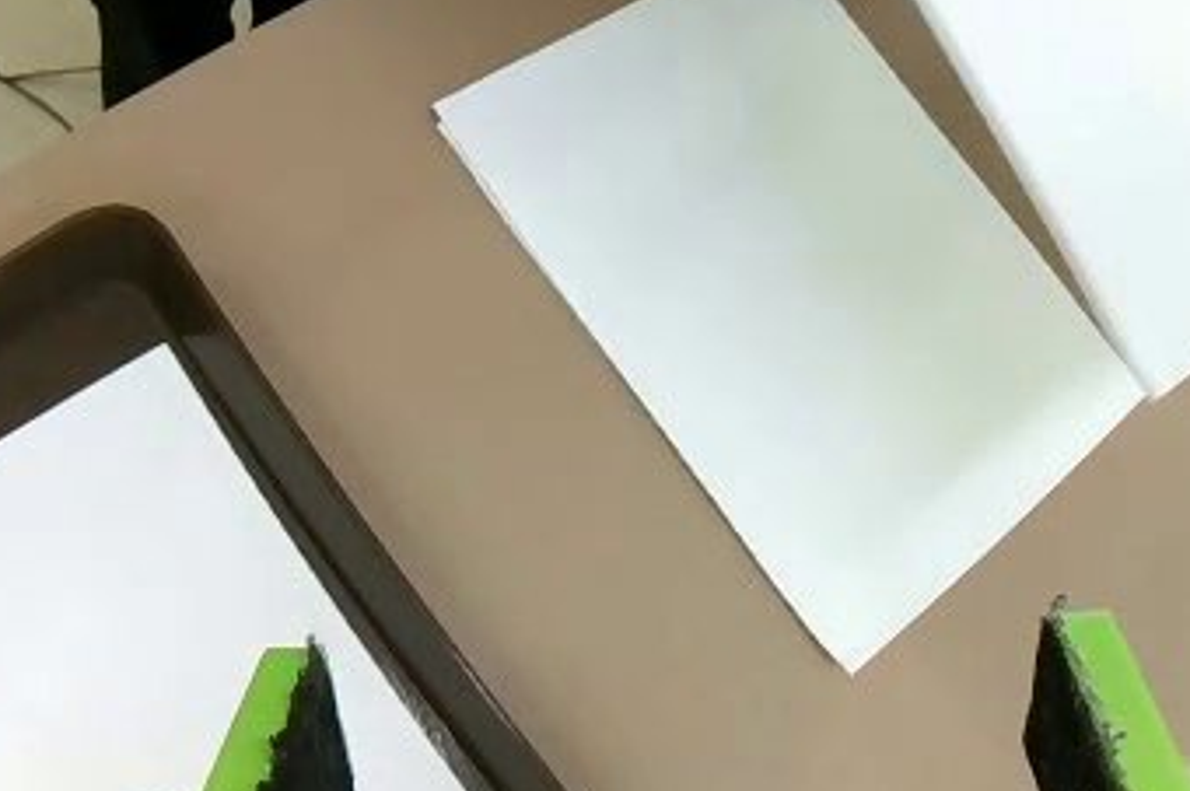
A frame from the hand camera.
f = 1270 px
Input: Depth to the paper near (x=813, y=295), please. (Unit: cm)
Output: Its depth is about 56.3cm.
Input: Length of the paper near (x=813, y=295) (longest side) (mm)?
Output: Maybe 300mm.
